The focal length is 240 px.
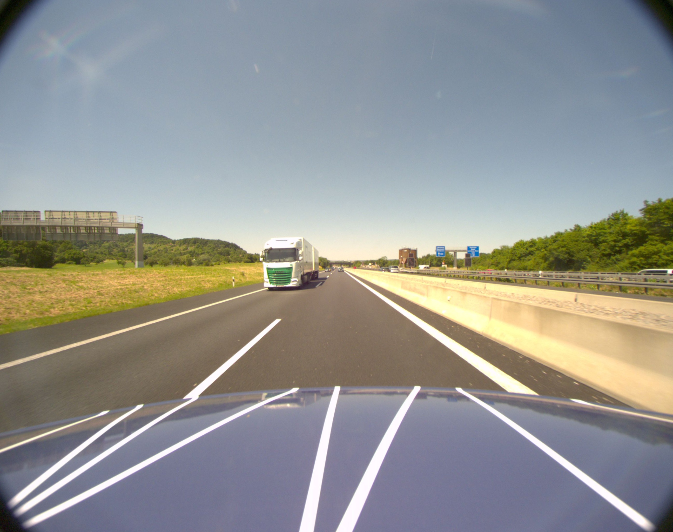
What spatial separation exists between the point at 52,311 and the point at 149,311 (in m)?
4.79

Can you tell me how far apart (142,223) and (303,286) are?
29349 millimetres

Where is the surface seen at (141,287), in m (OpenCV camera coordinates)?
(-14.15, 1.34, 17.01)

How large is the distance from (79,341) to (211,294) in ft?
34.8

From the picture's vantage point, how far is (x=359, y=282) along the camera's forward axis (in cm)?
2413

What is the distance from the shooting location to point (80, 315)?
10.4m

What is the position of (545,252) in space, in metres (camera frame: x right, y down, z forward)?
(53.14, -4.03, 60.49)

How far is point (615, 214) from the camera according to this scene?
47129 mm

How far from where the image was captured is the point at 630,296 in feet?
45.4

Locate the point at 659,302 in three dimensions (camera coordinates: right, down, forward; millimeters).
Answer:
(15506, 1630, 11379)

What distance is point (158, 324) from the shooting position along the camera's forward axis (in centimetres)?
752

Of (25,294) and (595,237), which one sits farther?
(595,237)

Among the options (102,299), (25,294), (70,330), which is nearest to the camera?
(70,330)

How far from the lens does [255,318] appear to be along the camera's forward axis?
25.9ft

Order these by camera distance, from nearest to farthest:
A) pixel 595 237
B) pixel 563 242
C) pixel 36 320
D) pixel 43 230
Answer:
pixel 36 320 < pixel 43 230 < pixel 595 237 < pixel 563 242

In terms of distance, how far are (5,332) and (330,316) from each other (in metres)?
9.87

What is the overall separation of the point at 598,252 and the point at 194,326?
217 feet

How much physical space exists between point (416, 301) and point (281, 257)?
12206 mm

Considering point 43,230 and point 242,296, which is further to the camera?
point 43,230

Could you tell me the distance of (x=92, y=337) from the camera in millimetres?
6266

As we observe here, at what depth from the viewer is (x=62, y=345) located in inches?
222

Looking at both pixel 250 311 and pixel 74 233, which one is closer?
pixel 250 311

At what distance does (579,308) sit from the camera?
5.56m
